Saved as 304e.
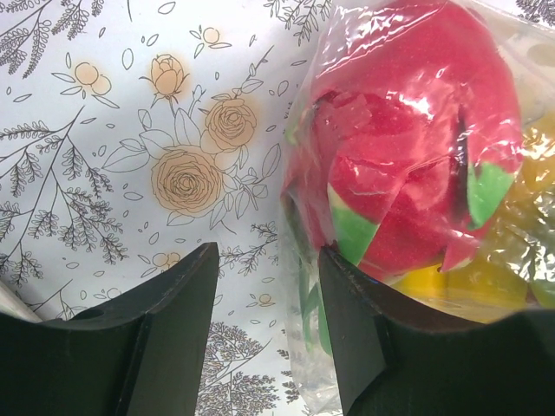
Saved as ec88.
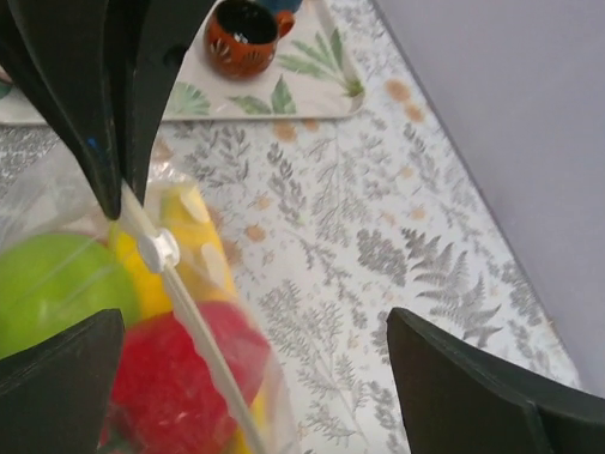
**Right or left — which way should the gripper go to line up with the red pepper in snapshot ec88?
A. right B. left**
B. left

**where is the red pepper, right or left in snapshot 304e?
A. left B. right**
B. right

